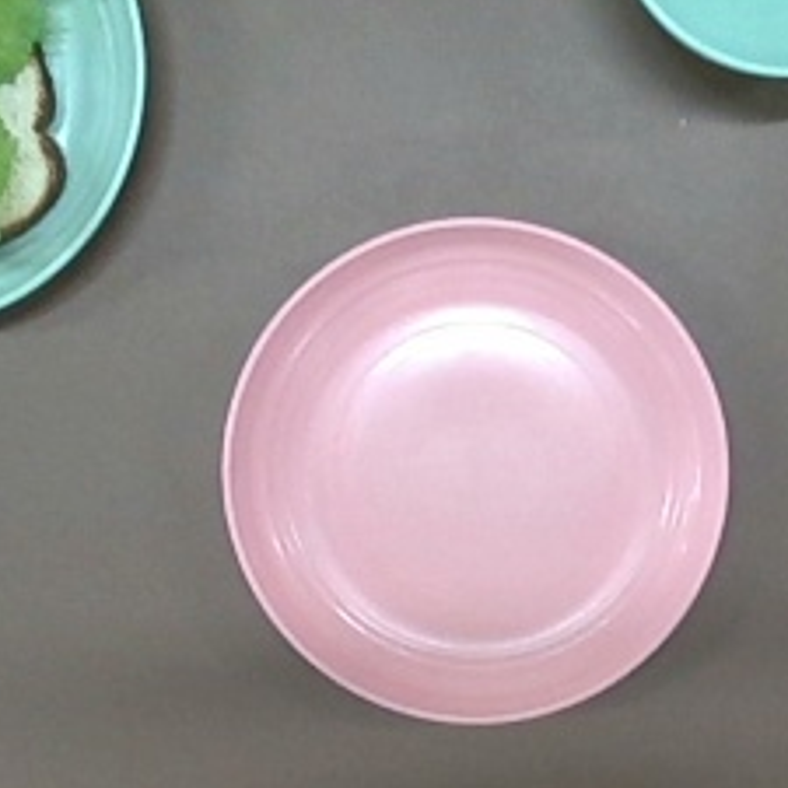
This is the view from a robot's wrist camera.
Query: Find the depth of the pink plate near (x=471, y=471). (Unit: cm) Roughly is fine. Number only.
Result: 55
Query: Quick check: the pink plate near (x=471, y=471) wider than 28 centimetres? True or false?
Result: False
